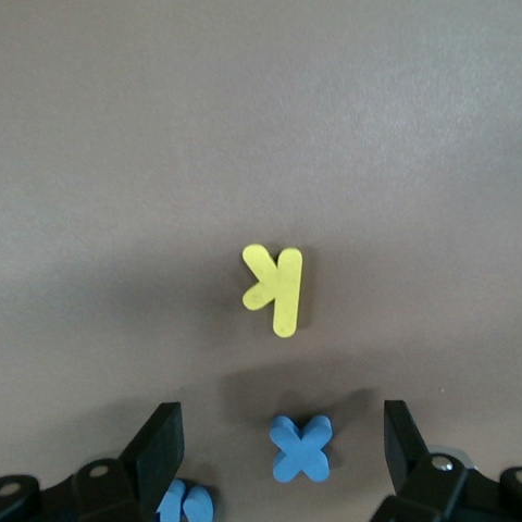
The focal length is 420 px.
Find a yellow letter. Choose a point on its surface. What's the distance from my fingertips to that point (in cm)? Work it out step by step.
Where the fingertips would meet: pixel (282, 416), depth: about 16.4 cm
Yellow letter: pixel (280, 277), depth: about 15.4 cm
Forward = object depth - fingertip depth = 15.4 - 16.4 = -1.0 cm
Right of the fingertips: about 0.0 cm
Down from the fingertips: about -5.4 cm
Straight-line distance = sqrt(forward^2 + right^2 + down^2) = sqrt((-1.0)^2 + 0.0^2 + (-5.4)^2) = 5.5 cm
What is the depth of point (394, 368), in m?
0.17
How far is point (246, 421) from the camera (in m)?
0.17
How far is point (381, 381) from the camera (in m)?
0.17
